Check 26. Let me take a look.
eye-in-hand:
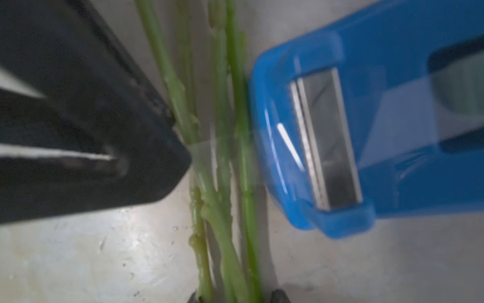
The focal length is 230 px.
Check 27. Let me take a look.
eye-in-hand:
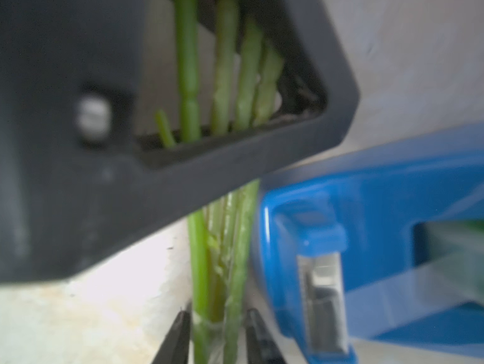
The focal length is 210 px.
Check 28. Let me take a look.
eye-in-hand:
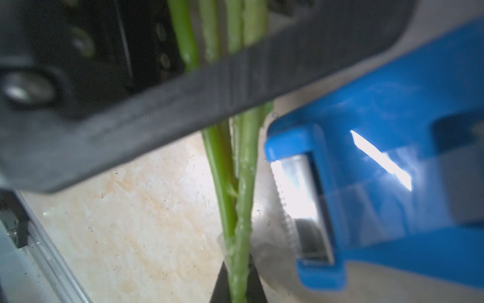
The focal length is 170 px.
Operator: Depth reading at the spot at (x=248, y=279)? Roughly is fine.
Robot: 71 mm
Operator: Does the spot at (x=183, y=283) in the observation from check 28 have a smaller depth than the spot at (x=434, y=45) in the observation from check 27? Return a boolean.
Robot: False
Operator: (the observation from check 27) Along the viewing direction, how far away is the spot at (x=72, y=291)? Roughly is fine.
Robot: 84 mm
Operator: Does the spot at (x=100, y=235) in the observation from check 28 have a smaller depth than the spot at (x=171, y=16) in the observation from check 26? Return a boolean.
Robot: False
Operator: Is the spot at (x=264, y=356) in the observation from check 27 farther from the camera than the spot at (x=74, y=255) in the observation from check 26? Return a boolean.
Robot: False
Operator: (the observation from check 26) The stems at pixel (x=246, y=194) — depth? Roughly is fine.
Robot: 84 mm
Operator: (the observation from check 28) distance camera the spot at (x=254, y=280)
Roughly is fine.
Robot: 72 mm
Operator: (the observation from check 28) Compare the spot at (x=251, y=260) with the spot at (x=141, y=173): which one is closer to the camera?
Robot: The spot at (x=251, y=260)
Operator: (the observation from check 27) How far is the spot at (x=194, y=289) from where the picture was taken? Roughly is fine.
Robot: 77 mm
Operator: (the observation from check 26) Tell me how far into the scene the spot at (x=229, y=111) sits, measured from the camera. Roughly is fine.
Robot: 83 mm
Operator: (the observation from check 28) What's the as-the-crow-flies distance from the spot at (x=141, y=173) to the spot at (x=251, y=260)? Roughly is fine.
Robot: 97 mm
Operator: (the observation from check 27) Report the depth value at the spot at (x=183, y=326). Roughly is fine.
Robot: 81 mm
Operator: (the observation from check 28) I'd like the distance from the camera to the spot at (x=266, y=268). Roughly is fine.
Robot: 94 mm
